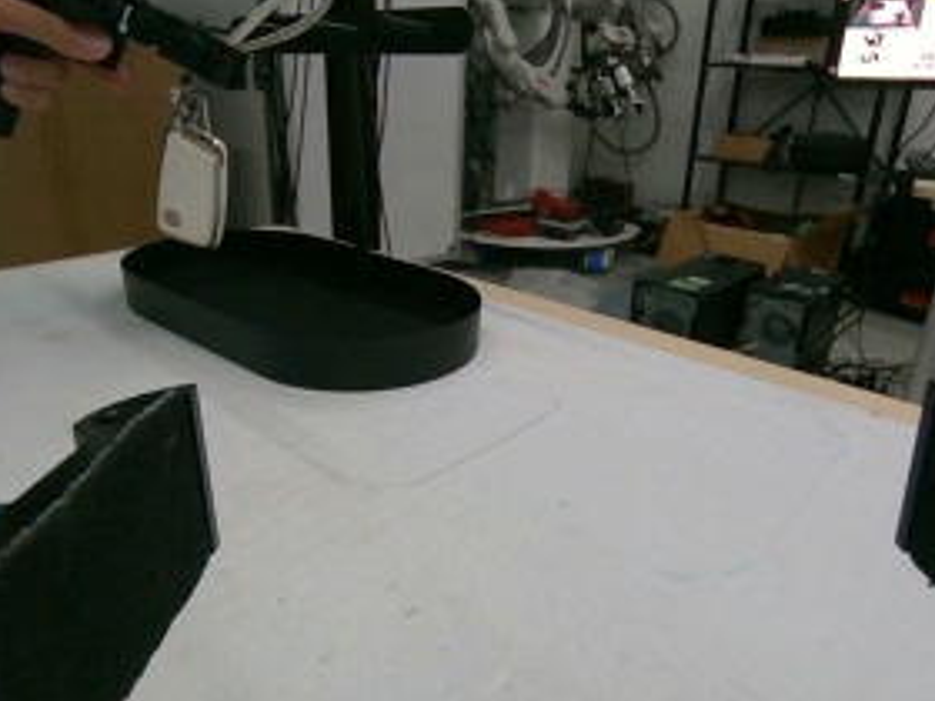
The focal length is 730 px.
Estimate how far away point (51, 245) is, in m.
2.02
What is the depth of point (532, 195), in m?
3.35
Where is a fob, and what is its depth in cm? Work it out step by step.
Pixel: (188, 185)
Opposite edges: (189, 241), (199, 95)
Apparent span = sqrt((199 - 189)^2 + (241 - 95)^2) = 146 px
Real span ≈ 8.3 cm
Distance = focal length * real span / apparent span = 730 * 8.3 / 146 = 41.5 cm
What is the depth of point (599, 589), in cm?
25.7
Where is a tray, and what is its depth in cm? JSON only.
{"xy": [305, 308], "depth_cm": 52.5}
